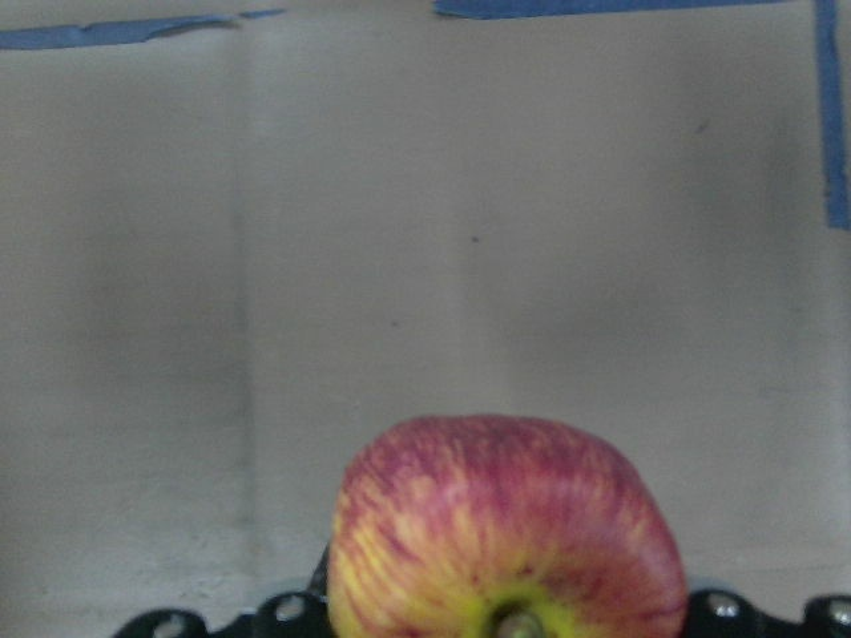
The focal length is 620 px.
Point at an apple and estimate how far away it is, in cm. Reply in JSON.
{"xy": [507, 533], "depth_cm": 9.9}
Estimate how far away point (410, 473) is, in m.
0.11
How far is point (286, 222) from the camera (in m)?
0.26
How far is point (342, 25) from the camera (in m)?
0.26
